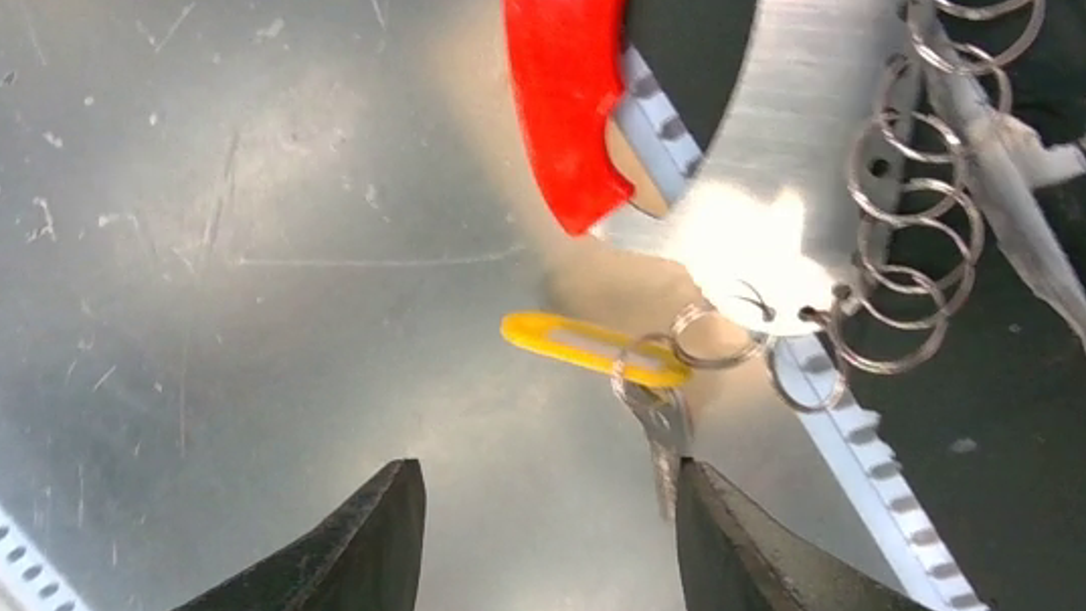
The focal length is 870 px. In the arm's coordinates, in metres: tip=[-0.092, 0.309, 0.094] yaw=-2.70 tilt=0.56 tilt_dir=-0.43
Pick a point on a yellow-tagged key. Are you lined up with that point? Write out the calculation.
Yellow-tagged key: at (555, 336)
Where the gripper would land: (674, 313)
Gap right in the picture ≈ -0.026 m
Gap up in the picture ≈ -0.004 m
Picture right, in the arm's axes = (cos(yaw), sin(yaw)) = (cos(-2.70), sin(-2.70)) = (-0.904, -0.427)
Picture up, in the arm's axes = (-sin(yaw), cos(yaw)) = (0.427, -0.904)
Move = gap right * picture right + gap up * picture up = -0.026 * (-0.904, -0.427) + (-0.004) * (0.427, -0.904) = (0.022, 0.015) m
New position = tip + move = (-0.092, 0.309) + (0.022, 0.015) = (-0.070, 0.324) m
Distance to move = sqrt(0.022^2 + 0.015^2) = 0.027 m
Lined up (within 0.02 m)? 0.027 >= 0.02, so no
